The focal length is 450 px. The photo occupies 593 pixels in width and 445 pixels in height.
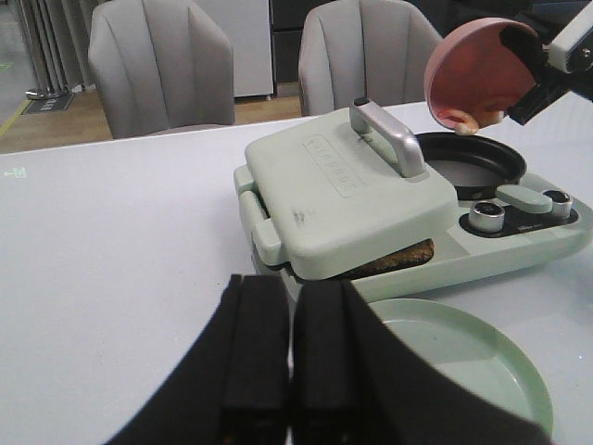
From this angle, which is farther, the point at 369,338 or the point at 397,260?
the point at 397,260

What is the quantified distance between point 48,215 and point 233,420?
66.6cm

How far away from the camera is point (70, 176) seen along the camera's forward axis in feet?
2.436

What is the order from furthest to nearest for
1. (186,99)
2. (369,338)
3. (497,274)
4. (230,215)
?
(186,99), (230,215), (497,274), (369,338)

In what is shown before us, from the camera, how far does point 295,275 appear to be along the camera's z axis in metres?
0.417

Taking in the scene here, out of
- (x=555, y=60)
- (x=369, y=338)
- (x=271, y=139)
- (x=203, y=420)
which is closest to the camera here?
(x=203, y=420)

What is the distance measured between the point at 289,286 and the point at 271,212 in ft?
0.257

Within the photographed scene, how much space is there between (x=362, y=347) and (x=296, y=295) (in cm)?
33.1

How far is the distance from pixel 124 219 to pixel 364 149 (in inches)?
13.68

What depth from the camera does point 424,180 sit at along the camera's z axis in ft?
1.389

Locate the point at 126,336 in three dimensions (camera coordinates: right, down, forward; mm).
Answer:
(-165, 129, 442)

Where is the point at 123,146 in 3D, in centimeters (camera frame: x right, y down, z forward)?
(-32.1, -10.2, 84.5)

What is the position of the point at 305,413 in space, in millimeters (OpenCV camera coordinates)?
(1, 33, 73)

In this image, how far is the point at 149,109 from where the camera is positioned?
165.4cm

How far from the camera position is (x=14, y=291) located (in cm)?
50.4

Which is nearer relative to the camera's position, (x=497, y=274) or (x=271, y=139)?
(x=497, y=274)

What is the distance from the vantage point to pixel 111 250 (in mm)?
564

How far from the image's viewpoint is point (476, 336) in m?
0.410

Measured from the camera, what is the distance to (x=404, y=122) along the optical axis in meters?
0.904

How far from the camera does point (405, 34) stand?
54.50 inches

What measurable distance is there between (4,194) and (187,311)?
1.400ft

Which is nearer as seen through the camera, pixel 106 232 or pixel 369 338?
pixel 369 338

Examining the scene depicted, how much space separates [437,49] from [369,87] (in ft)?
3.109
